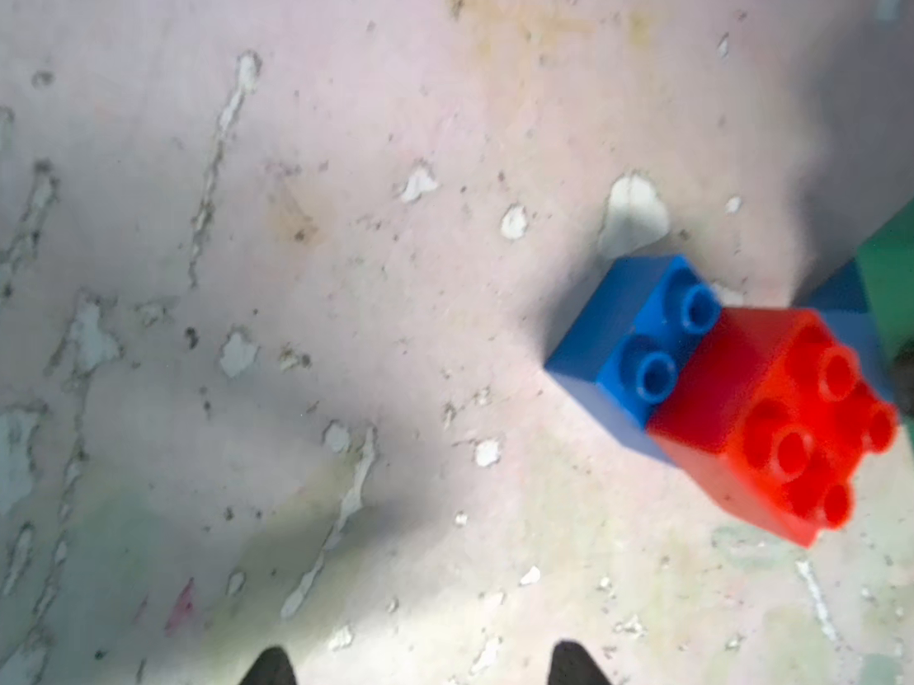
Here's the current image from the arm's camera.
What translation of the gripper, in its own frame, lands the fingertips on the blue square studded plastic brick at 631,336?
right 42 millimeters, then up 38 millimeters, then forward 36 millimeters

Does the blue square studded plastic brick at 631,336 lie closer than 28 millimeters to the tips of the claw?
no

